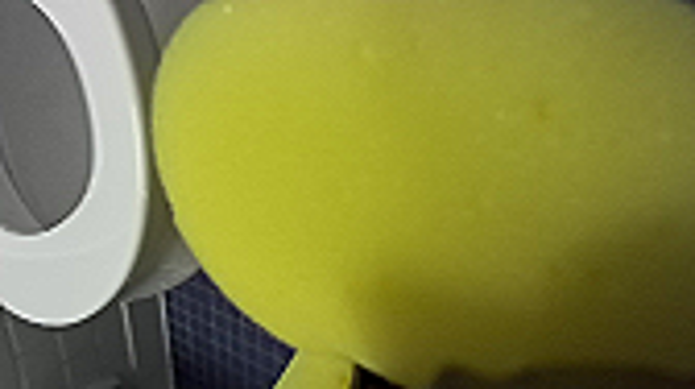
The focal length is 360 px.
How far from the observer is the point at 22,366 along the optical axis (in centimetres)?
78.4

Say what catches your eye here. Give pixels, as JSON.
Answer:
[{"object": "white seat ring", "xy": [105, 188]}, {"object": "sponge", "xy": [436, 175]}]

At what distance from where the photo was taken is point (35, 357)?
0.803 m
